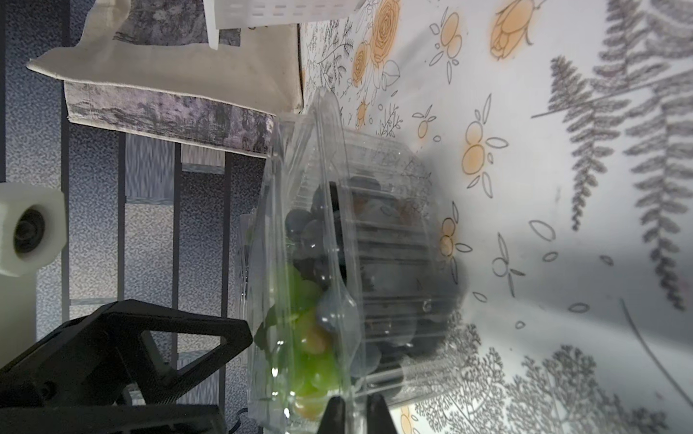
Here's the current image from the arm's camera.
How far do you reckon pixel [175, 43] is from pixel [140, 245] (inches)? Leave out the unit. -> 14
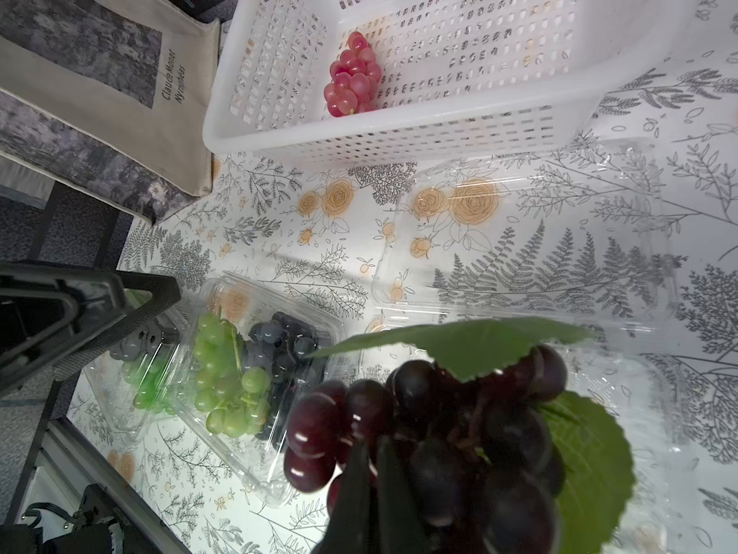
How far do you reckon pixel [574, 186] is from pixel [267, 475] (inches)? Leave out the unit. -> 14
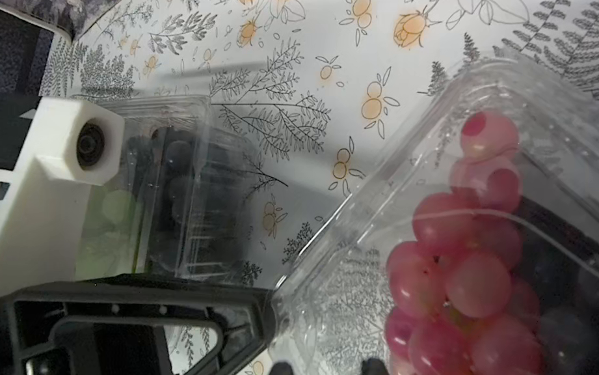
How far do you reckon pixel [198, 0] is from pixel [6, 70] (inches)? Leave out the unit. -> 17
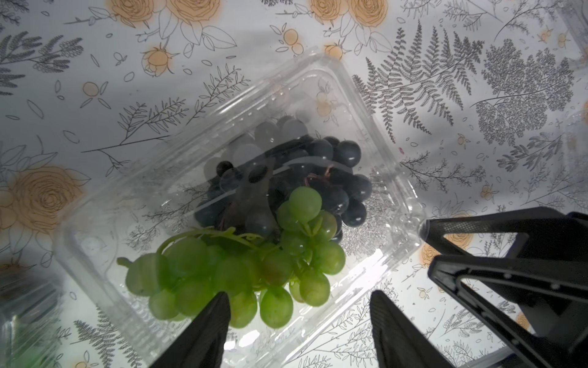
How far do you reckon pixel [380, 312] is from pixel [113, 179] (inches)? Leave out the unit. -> 7
